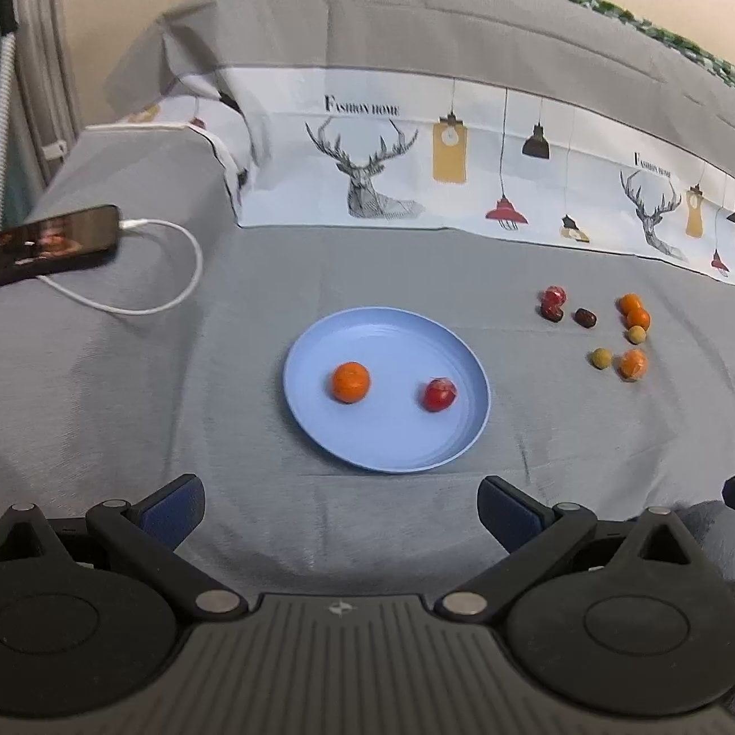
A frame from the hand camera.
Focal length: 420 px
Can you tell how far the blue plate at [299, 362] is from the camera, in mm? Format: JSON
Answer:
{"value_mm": 417}
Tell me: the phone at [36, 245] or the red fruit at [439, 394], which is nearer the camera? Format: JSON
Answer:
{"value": "phone"}
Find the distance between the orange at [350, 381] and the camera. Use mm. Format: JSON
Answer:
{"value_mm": 393}
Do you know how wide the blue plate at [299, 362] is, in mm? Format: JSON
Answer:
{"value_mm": 203}
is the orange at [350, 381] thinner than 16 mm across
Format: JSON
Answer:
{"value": false}
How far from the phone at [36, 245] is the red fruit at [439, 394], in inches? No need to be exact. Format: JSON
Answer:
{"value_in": 15}
